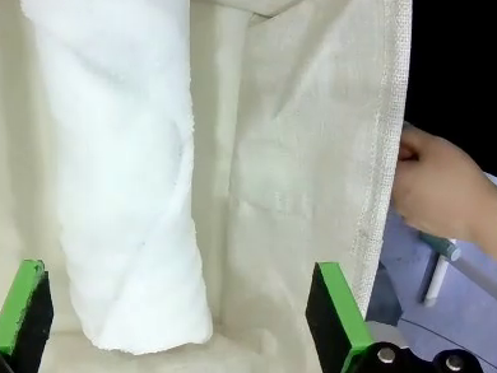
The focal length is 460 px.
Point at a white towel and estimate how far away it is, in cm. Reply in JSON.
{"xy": [116, 125], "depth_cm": 19.2}
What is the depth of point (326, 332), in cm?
11.6
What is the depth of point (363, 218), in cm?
21.0
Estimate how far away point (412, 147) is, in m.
0.36
